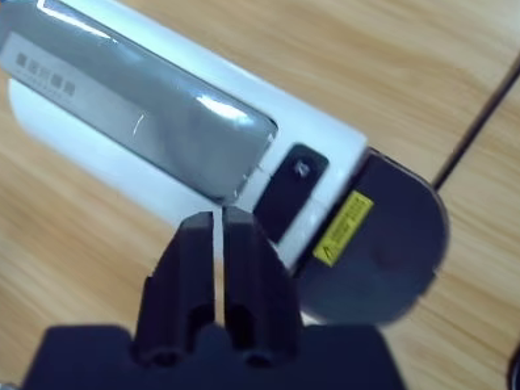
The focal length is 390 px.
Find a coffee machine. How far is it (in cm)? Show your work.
Location: (149, 124)
Endpoints: (2, 7), (428, 284)
Apparent size = sqrt((428 - 2)^2 + (284 - 7)^2) = 508 px
True size ≈ 28.4 cm
Distance = focal length * true size / apparent size = 390 * 28.4 / 508 = 21.8 cm
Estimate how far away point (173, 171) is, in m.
0.20
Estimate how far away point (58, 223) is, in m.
0.45
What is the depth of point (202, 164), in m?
0.20
